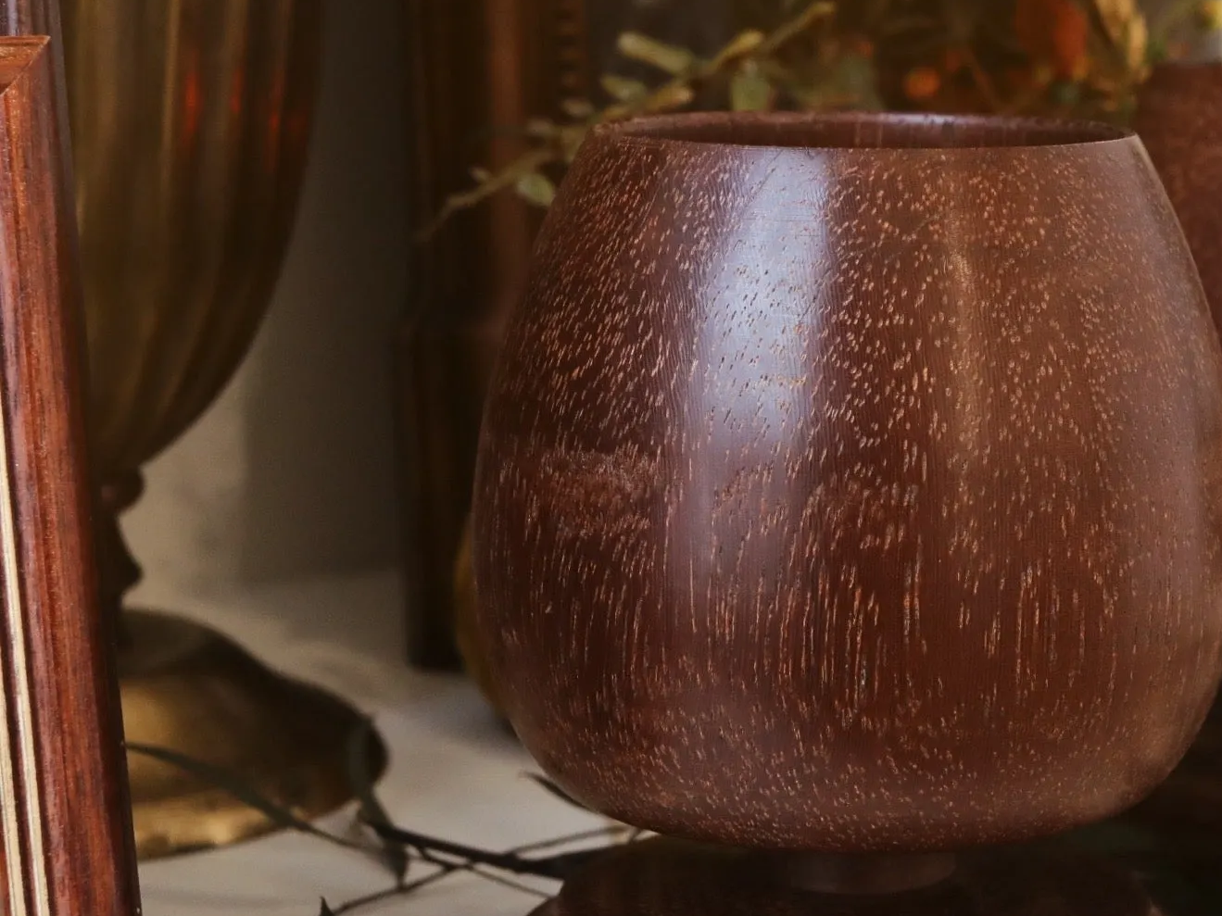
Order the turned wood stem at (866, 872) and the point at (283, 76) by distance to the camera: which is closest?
The turned wood stem at (866, 872)
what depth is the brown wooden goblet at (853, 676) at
~497 millimetres
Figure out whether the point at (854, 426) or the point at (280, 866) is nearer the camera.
The point at (854, 426)
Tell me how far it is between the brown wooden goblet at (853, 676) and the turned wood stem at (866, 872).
~57 millimetres
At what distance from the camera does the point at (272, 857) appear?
~647 millimetres
